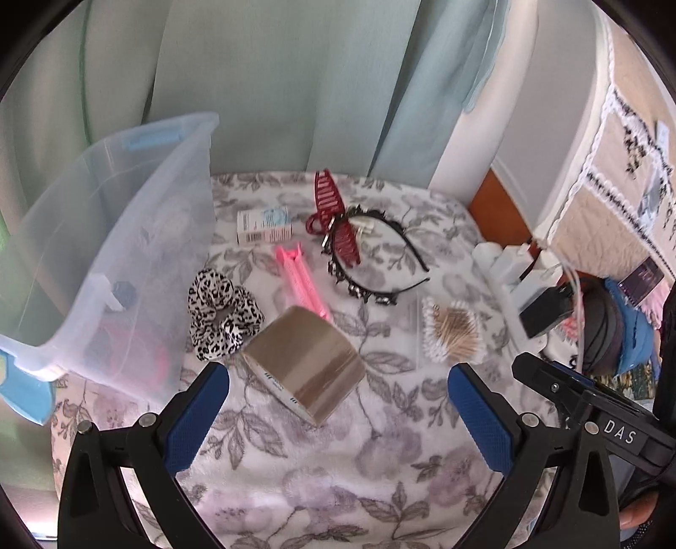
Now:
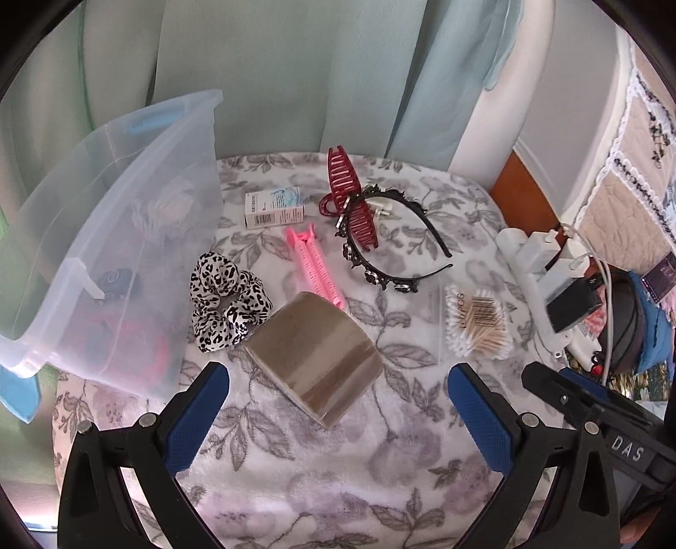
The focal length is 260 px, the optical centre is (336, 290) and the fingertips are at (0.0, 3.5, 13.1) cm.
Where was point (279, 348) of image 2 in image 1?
[274, 355]
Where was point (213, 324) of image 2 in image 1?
[210, 335]
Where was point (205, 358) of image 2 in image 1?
[203, 364]
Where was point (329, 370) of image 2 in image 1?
[318, 374]
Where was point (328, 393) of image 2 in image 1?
[317, 394]
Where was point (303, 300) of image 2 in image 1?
[293, 312]
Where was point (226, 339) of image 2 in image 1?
[223, 348]
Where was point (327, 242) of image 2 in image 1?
[313, 259]
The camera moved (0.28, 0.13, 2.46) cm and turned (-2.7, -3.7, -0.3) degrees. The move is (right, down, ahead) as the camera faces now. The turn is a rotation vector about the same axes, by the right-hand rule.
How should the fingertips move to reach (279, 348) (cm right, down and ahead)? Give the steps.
Match in image 1: (274, 355)
Lens distortion: too large to triangulate
Depth ≈ 14.0 cm
Right of the camera ≈ -3.2 cm
Down from the camera ≈ 3.2 cm
Offset = (right, down, depth) − fingertips = (-3.2, 3.2, 14.0) − (0.0, 3.5, 13.1) = (-3.2, -0.3, 0.9) cm
Between the fingers? maybe
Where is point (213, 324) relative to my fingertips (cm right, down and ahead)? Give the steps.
Match in image 1: (210, 335)
Lens distortion: too large to triangulate
Depth ≈ 21.1 cm
Right of the camera ≈ -10.9 cm
Down from the camera ≈ 3.0 cm
Offset = (right, down, depth) − fingertips = (-10.9, 3.0, 21.1) − (0.0, 3.5, 13.1) = (-10.9, -0.5, 8.0) cm
Between the fingers? no
